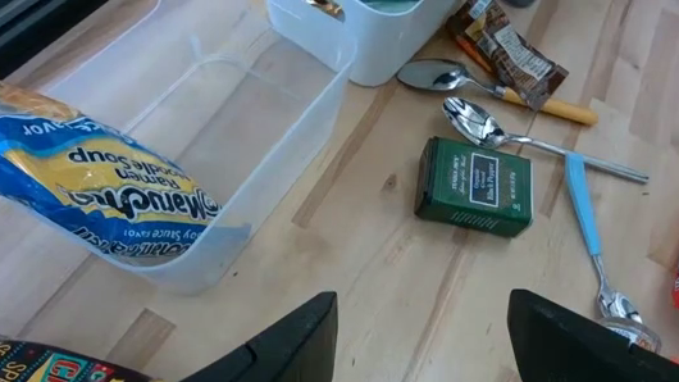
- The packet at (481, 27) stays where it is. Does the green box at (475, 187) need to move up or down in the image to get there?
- Up.
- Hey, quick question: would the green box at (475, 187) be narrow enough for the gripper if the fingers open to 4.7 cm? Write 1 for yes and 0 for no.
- 0
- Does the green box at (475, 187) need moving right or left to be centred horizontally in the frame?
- Left.
